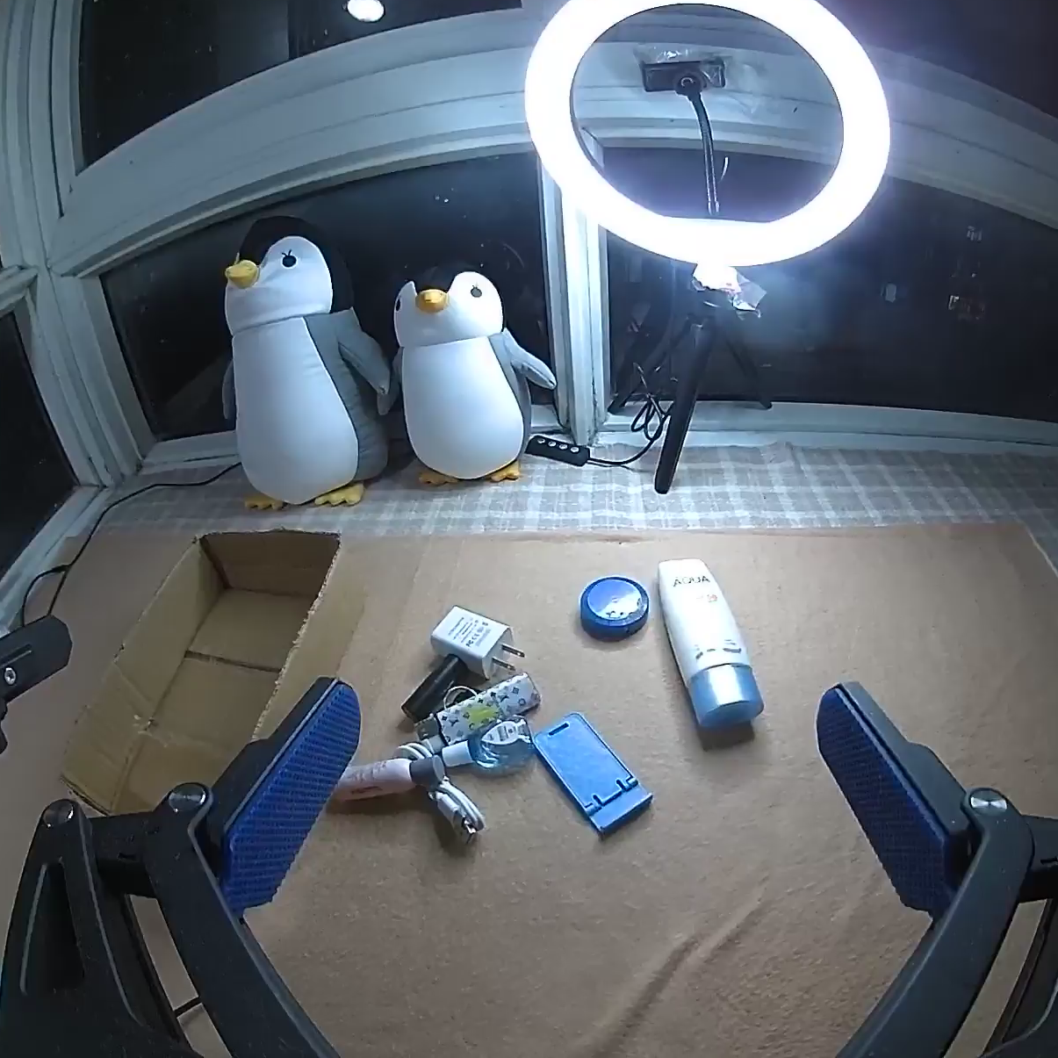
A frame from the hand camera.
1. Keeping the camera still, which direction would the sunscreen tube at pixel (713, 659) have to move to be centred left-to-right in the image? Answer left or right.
left
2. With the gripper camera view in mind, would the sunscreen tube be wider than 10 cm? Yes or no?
no
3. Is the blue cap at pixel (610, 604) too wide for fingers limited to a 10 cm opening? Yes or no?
no
